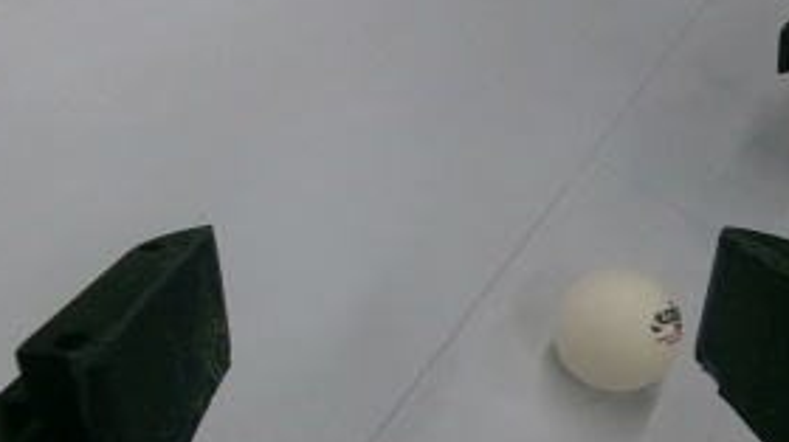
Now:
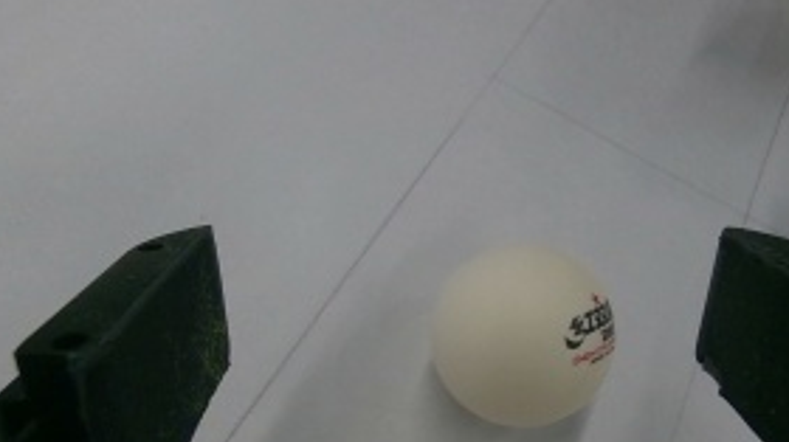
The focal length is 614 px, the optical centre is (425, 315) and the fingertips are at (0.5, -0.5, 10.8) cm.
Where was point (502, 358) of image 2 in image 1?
[607, 336]
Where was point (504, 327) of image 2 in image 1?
[609, 315]
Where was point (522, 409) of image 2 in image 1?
[615, 375]
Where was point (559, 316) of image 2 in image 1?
[646, 310]
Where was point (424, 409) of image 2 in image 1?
[542, 378]
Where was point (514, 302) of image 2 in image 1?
[616, 300]
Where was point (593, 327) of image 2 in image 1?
[669, 321]
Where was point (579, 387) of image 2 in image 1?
[658, 361]
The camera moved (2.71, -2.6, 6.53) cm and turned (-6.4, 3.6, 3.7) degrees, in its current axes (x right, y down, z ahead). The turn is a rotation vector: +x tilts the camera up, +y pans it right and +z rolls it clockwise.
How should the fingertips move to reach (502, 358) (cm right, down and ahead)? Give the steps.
Match in image 1: (607, 336)
Lens distortion: small
Corrected for the turn = (607, 336) rotated by (6.4, -3.6, -3.7) degrees = (565, 257)
Parallax in y = 257 - 358 = -101 px
Pixels from centre = 257 - 315 = -58 px
Depth = (focal length × move down - pixels from centre × move ahead) / parallax = (614 × (-2.6) - (-58) × 6.53) / (-101) = (-1596.4 - (-378.74)) / (-101) = -1217.66 / (-101) = 12.1 cm
Right of the camera = (x - centre x) × depth / focal length = (502 - 425) × 12.1 / 614 = 1.5 cm
Down from the camera = (y - centre y) × depth / focal length = (358 - 315) × 12.1 / 614 = 0.8 cm
Offset = (right, down, depth) - fingertips = (1.5, 0.8, 12.1) - (0.5, -0.5, 10.8) = (1.0, 1.3, 1.3) cm
Between the fingers? maybe
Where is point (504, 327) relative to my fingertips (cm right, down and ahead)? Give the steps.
Match in image 1: (609, 315)
Lens distortion: small
Corrected for the turn = (609, 315) rotated by (6.4, -3.6, -3.7) degrees = (566, 236)
Parallax in y = 236 - 327 = -91 px
Pixels from centre = 236 - 315 = -79 px
Depth = (focal length × move down - pixels from centre × move ahead) / parallax = (614 × (-2.6) - (-79) × 6.53) / (-91) = (-1596.4 - (-515.87)) / (-91) = -1080.53 / (-91) = 11.9 cm
Right of the camera = (x - centre x) × depth / focal length = (504 - 425) × 11.9 / 614 = 1.5 cm
Down from the camera = (y - centre y) × depth / focal length = (327 - 315) × 11.9 / 614 = 0.2 cm
Offset = (right, down, depth) - fingertips = (1.5, 0.2, 11.9) - (0.5, -0.5, 10.8) = (1.0, 0.7, 1.1) cm
Between the fingers? maybe
